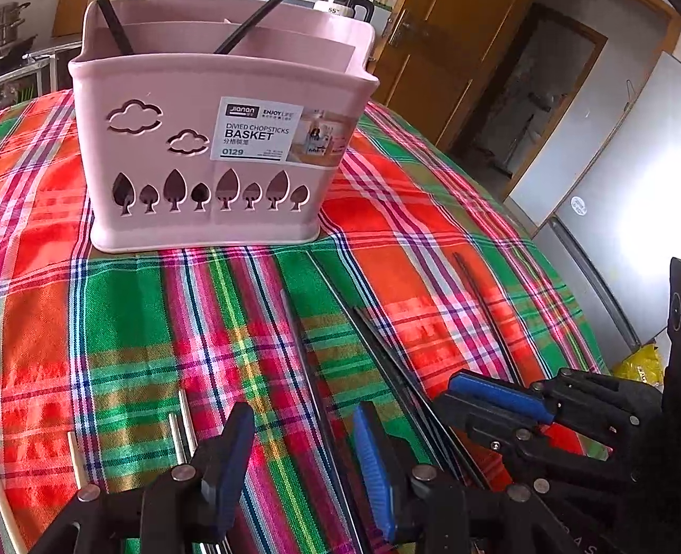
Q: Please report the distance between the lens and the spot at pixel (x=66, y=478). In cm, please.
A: 7.2 cm
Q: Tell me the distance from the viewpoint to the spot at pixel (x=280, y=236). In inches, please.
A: 7.7 in
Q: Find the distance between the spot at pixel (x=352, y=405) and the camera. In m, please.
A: 0.143 m
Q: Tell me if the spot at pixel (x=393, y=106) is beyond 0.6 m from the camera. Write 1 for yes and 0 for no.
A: 1
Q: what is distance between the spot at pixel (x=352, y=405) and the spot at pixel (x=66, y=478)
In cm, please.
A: 13.2 cm
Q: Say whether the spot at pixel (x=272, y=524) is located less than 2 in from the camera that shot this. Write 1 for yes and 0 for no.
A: 0
